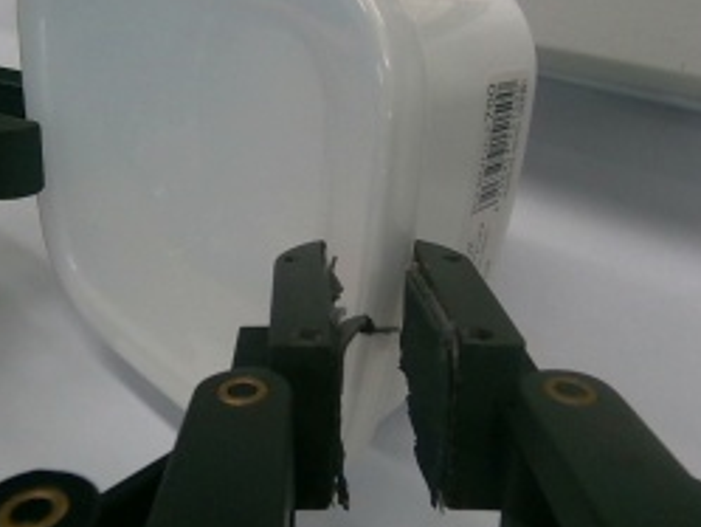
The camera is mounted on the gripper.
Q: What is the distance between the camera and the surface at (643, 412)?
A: 15.5 centimeters
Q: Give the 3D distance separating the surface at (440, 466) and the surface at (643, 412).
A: 9.8 centimeters
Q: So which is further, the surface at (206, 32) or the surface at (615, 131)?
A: the surface at (615, 131)
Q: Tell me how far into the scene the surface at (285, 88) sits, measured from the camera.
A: 11.2 centimeters
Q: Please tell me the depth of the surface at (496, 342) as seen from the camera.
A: 7.5 centimeters
